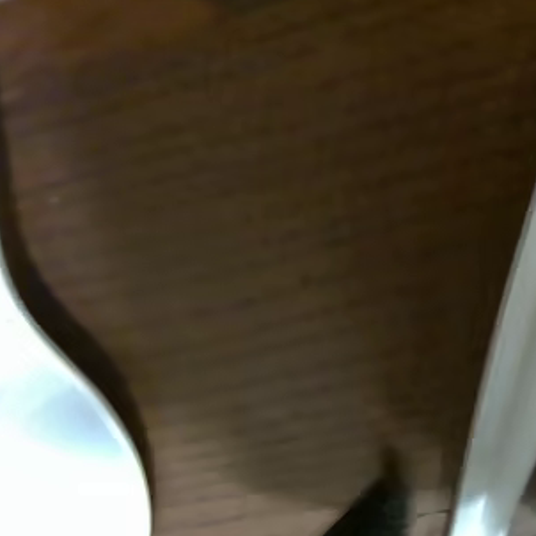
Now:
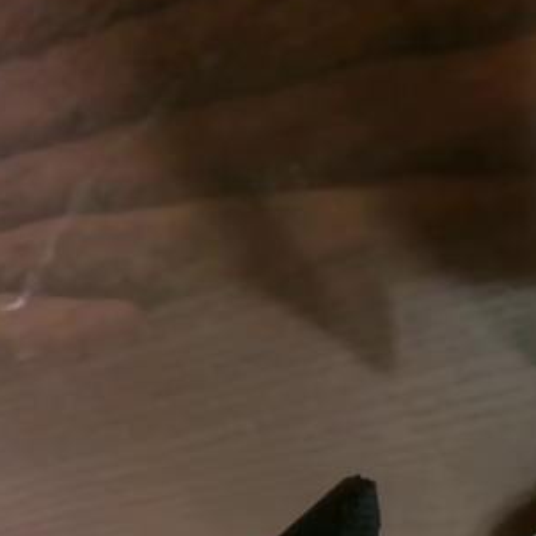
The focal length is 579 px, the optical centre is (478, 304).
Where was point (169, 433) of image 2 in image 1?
[207, 265]
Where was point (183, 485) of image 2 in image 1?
[206, 368]
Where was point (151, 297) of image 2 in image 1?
out of view
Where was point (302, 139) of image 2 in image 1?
out of view
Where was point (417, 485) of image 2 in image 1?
out of view
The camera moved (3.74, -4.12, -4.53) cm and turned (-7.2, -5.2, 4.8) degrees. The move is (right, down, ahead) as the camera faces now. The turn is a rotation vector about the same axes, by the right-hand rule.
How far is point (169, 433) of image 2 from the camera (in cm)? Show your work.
Match in image 1: (207, 265)
Lens distortion: small
Without the rotation = (207, 265) rotated by (7.2, 5.2, -4.8) degrees = (260, 214)
Parallax in y = 214 − 433 = -219 px
Pixels from centre = 214 − 304 = -90 px
Depth = (focal length × move down − pixels from centre × move ahead) / parallax = (579 × (-4.12) − (-90) × (-4.53)) / (-219) = (-2385.48 − 407.7) / (-219) = -2793.18 / (-219) = 12.8 cm
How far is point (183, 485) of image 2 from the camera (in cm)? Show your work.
Match in image 1: (206, 368)
Lens distortion: small
Without the rotation = (206, 368) rotated by (7.2, 5.2, -4.8) degrees = (273, 313)
Parallax in y = 313 − 485 = -172 px
Pixels from centre = 313 − 304 = 9 px
Depth = (focal length × move down − pixels from centre × move ahead) / parallax = (579 × (-4.12) − 9 × (-4.53)) / (-172) = (-2385.48 − (-40.77)) / (-172) = -2344.71 / (-172) = 13.6 cm
